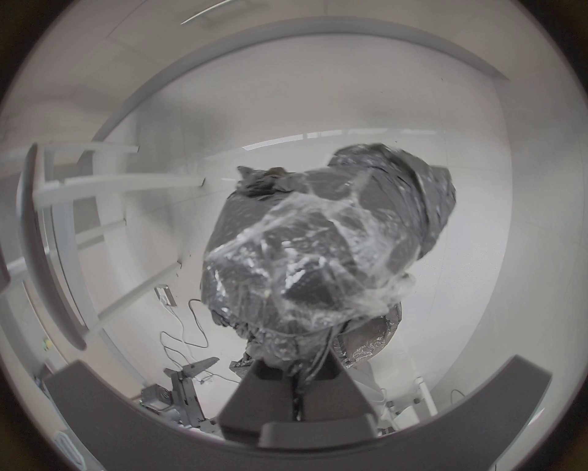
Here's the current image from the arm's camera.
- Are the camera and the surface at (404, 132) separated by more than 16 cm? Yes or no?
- yes
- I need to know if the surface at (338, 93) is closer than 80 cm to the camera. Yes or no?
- yes
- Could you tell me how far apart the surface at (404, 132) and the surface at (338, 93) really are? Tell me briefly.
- roughly 19.9 cm
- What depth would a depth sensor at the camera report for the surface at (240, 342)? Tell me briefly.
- 59.0 cm from the camera.
